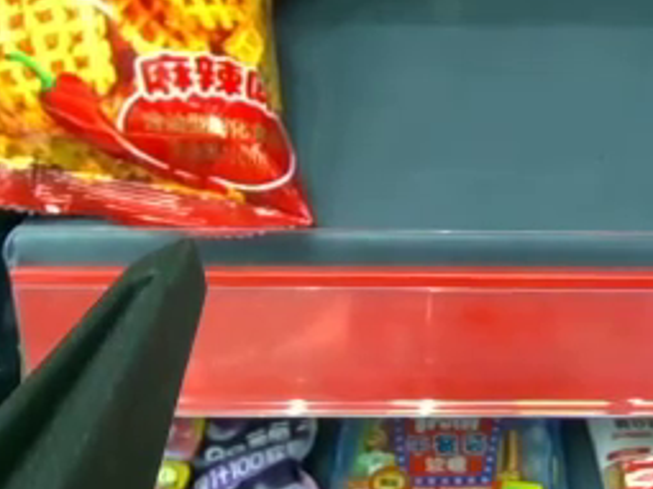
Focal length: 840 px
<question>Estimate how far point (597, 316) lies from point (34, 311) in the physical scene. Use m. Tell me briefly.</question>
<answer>Straight-line distance, point (34, 311) to point (597, 316): 0.141 metres.</answer>
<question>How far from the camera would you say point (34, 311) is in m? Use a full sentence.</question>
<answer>Along the camera's viewing axis, point (34, 311) is 0.226 metres out.</answer>
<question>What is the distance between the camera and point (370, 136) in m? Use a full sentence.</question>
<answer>The depth of point (370, 136) is 0.249 metres.</answer>
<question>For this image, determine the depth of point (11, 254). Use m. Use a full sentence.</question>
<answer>The distance from the camera to point (11, 254) is 0.230 metres.</answer>
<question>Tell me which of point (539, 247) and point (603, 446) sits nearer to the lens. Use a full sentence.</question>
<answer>Comparing how far point (539, 247) and point (603, 446) are from the camera, the nearer is point (539, 247).</answer>
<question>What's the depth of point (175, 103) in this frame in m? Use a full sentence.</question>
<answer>Point (175, 103) is at a depth of 0.209 metres.</answer>
